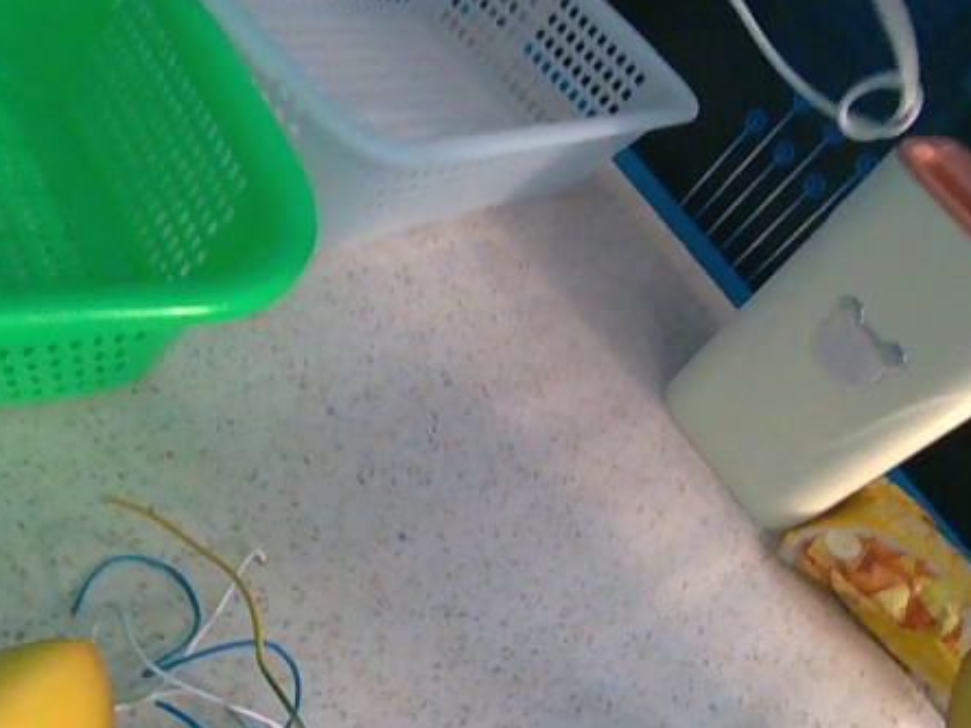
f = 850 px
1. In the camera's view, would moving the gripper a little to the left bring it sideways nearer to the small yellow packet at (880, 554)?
no
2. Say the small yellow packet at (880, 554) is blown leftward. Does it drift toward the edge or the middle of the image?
the middle
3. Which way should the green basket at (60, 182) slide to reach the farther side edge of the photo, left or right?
right
